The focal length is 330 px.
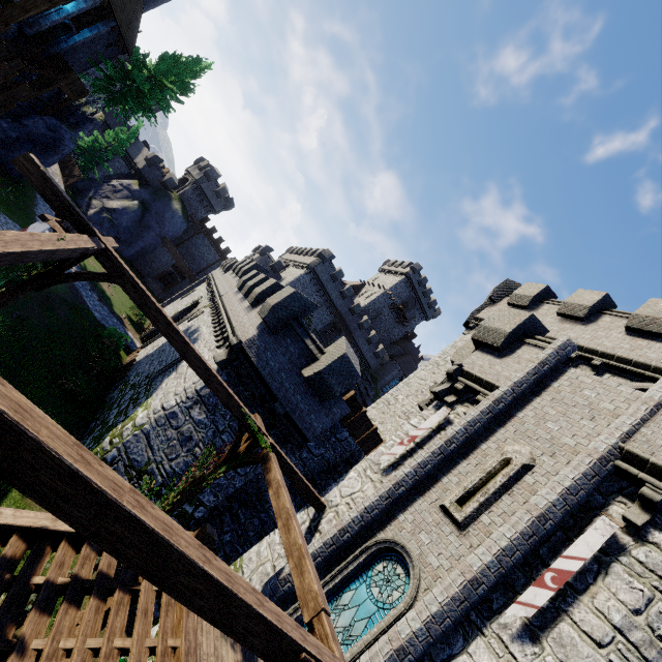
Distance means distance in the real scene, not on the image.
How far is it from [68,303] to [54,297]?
169 cm

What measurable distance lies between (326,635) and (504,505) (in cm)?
557

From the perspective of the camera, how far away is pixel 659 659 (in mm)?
5395

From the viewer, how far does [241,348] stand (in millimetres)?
13703

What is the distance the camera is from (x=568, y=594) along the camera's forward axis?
633 cm

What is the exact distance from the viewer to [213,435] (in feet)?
42.2

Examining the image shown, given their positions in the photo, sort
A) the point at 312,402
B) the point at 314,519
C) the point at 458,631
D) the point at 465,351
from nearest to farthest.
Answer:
the point at 458,631
the point at 314,519
the point at 312,402
the point at 465,351

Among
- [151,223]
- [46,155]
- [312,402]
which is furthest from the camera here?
[151,223]

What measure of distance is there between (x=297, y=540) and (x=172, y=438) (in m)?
9.04

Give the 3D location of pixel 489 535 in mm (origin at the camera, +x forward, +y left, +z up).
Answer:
(7719, -3703, -4764)

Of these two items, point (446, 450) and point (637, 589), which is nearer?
point (637, 589)

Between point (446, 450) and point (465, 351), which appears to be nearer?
point (446, 450)

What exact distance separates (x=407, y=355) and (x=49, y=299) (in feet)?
167

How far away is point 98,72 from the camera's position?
48.3 meters

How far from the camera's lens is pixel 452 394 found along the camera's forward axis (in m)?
11.7

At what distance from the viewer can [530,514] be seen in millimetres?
7180

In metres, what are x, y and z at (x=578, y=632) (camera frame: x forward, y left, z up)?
(5.88, -4.40, -5.36)

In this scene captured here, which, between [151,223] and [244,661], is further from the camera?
[151,223]

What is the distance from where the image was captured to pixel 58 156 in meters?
27.7

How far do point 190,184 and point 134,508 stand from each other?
5577cm

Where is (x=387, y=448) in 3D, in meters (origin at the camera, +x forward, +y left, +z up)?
(11.34, -1.93, -4.02)

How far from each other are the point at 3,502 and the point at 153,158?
48.2 meters

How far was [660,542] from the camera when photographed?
6289 mm
